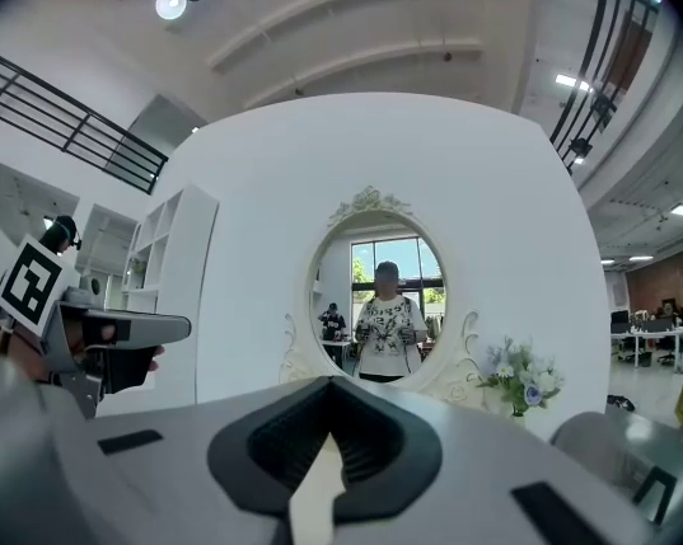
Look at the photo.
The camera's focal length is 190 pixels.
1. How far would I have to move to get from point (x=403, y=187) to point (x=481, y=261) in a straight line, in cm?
34.6 cm
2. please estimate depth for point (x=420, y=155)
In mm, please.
637 mm
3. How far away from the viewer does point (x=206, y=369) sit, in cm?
67.3 cm
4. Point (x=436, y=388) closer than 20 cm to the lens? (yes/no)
no
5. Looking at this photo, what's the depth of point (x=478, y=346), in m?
0.457 m
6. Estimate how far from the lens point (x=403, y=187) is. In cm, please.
62.4 cm
